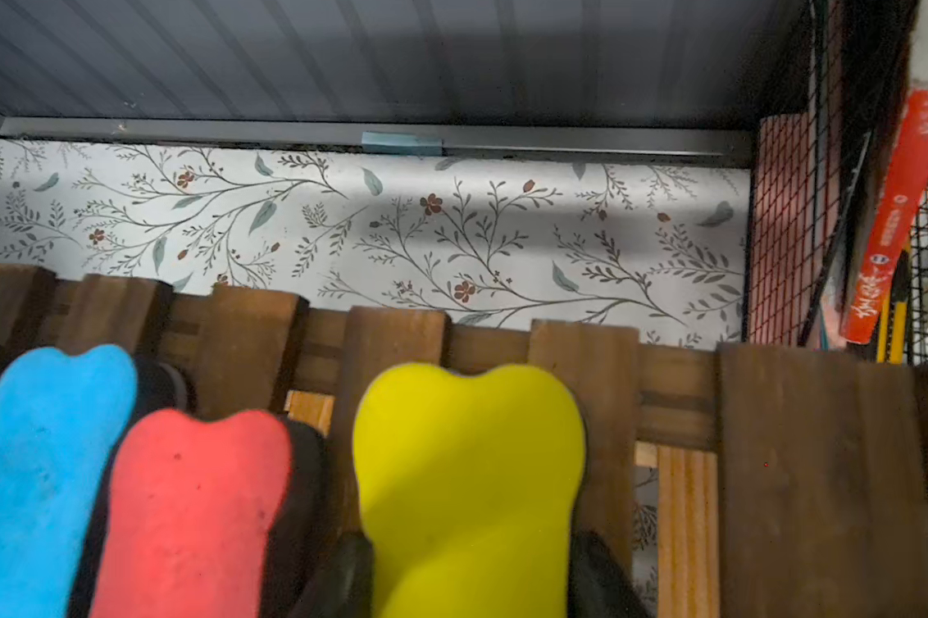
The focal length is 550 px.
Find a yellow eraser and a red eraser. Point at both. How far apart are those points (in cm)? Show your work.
Yellow eraser: at (467, 512), depth ≈ 8.9 cm
Red eraser: at (191, 532), depth ≈ 9.9 cm
Difference in the image plane ≈ 5.0 cm
Depth difference = 9.9 - 8.9 = 1.0 cm
Total distance = √(difference in the image plane² + depth difference²) = √(5.0² + 1.0²) = 5.1 cm
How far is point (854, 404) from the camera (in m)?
0.107
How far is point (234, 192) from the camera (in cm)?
49.6
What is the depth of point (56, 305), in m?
0.152
